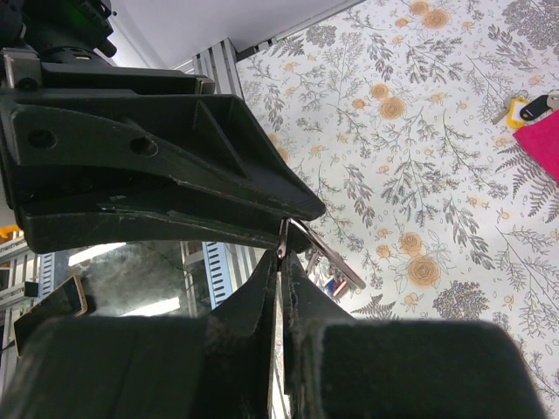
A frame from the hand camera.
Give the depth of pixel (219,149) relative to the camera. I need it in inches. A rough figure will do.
6 inches
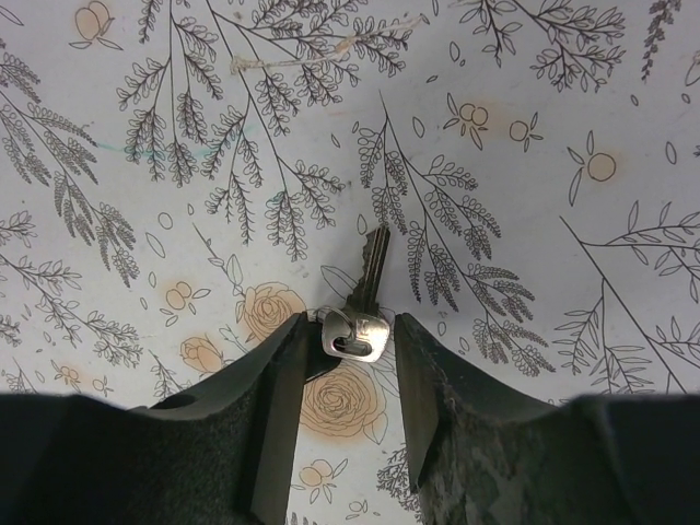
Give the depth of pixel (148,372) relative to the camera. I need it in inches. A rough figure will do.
7 inches
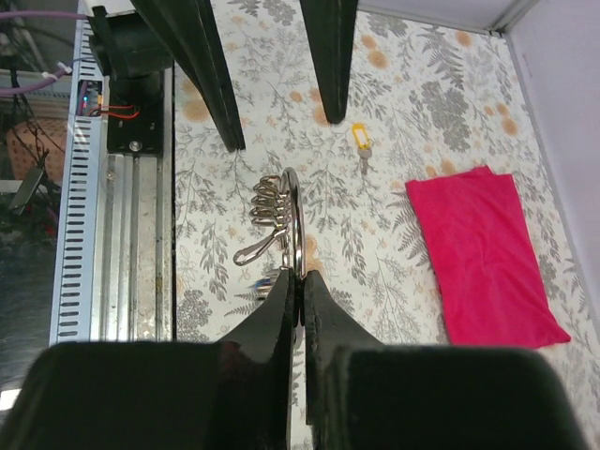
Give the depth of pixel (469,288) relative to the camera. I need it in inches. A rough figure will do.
22 inches
